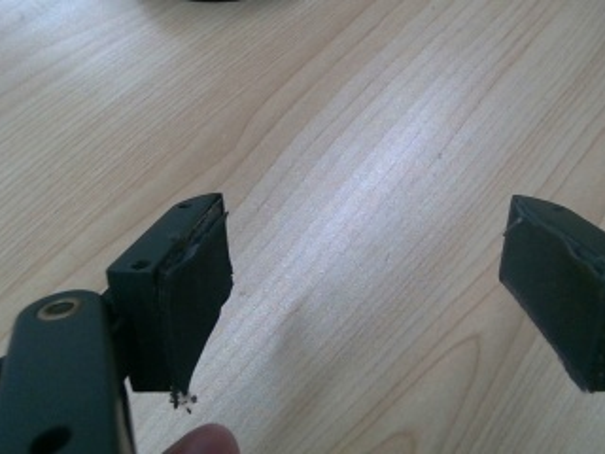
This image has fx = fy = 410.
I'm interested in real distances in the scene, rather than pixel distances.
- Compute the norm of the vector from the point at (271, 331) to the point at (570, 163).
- 137 mm
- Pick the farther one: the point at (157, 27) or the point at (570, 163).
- the point at (157, 27)
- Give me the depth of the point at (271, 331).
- 148 mm
